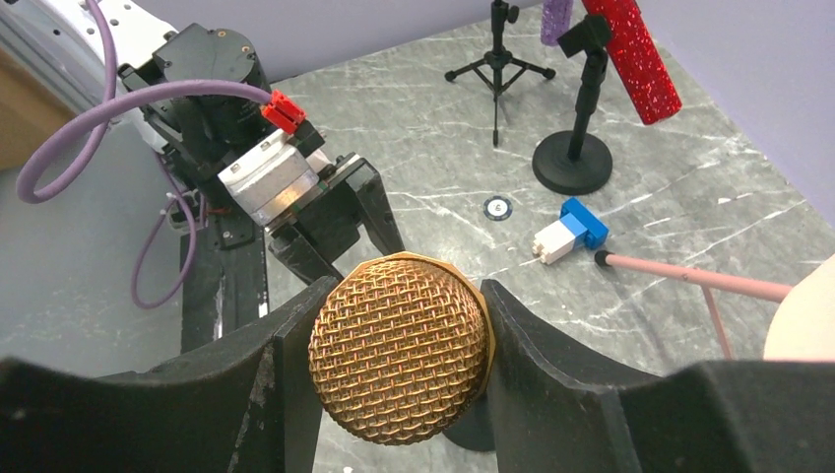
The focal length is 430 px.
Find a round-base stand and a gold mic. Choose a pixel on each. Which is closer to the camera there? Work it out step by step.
Round-base stand: at (572, 177), depth ≈ 58.8 cm
Gold mic: at (401, 349), depth ≈ 10.2 cm
Comparison: 10.2 < 58.8
Closer: gold mic
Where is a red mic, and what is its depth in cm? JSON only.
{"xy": [633, 53], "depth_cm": 40.6}
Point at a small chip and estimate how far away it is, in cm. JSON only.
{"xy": [496, 204], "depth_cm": 59.9}
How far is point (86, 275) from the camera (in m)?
0.635
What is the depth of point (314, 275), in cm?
29.7
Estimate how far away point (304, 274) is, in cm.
29.2
